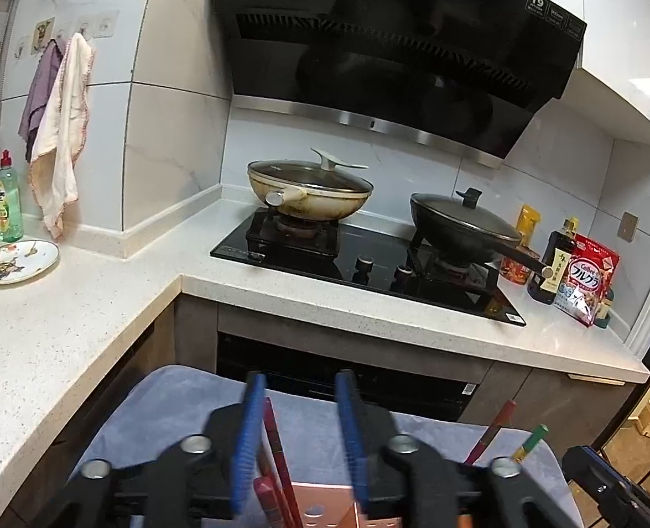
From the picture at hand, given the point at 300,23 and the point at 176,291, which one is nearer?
the point at 176,291

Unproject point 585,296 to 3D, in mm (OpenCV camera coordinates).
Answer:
(815, 81, 831)

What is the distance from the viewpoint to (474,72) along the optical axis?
736 mm

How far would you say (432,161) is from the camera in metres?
1.052

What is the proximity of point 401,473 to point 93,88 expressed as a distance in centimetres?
72.9

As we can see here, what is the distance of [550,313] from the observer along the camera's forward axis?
0.837 meters

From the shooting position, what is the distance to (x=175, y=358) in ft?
2.234

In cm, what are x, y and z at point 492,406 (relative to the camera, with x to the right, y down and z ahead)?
(41.2, 33.1, 69.9)

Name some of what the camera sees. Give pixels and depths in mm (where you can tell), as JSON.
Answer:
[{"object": "dark red chopstick", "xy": [277, 449]}, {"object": "soft blue-grey cloth", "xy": [182, 402], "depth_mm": 397}]

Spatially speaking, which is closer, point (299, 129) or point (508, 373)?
point (508, 373)

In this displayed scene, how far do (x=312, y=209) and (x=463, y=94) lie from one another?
1.831 feet

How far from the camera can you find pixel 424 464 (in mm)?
69

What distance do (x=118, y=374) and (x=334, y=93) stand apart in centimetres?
88.5

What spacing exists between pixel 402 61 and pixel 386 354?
74.2cm

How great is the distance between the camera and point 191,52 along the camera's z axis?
654 millimetres

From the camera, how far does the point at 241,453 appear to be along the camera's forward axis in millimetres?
75

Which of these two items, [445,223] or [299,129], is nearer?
[445,223]

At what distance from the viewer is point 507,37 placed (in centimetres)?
57.7
